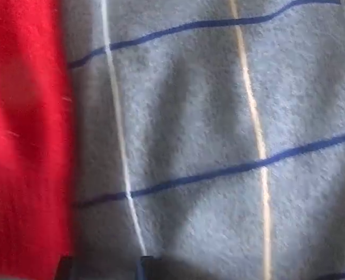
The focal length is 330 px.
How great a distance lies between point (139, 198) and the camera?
102 millimetres

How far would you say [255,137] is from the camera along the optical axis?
0.331ft

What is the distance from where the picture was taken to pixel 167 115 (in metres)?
0.104

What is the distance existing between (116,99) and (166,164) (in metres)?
0.028

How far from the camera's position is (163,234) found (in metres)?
0.101

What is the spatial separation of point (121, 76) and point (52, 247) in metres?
0.063

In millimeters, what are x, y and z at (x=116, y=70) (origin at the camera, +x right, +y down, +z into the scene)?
(-18, -24, 109)

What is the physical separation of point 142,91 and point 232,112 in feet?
0.098

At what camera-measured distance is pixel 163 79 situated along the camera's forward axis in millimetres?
106

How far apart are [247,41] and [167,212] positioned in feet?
0.212

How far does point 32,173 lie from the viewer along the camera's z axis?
0.104m

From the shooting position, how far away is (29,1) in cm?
12.5

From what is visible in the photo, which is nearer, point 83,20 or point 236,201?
point 236,201

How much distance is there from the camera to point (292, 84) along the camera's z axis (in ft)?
0.336

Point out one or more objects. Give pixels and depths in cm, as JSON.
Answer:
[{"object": "grey cover", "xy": [287, 96], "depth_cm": 10.2}]

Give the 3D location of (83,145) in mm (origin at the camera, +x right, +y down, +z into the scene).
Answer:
(-30, 2, 109)
